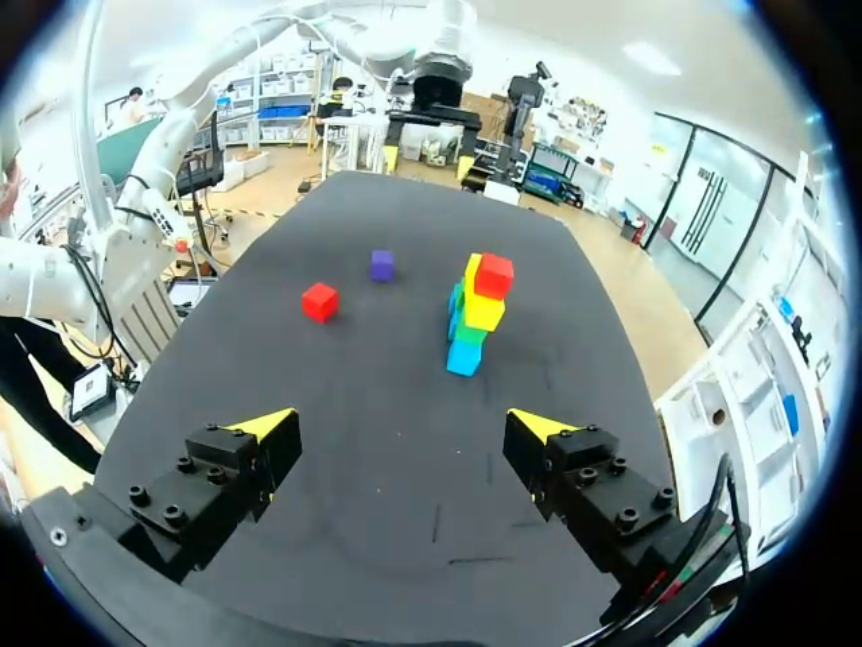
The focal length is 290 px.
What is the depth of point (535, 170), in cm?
353.0
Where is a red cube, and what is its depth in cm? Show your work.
Location: (321, 297)
Edges: (306, 292), (334, 311)
Span in the image = sqrt((334 - 306)^2 + (311 - 292)^2) = 34 px
Actual span: about 4.0 cm
Depth = focal length * actual span / span in the image = 290 * 4.0 / 34 = 34.1 cm
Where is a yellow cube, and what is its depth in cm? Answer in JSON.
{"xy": [482, 313], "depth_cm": 26.3}
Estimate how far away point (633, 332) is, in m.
1.70
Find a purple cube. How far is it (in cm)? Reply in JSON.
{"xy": [381, 256], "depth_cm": 38.7}
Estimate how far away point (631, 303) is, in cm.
198.5
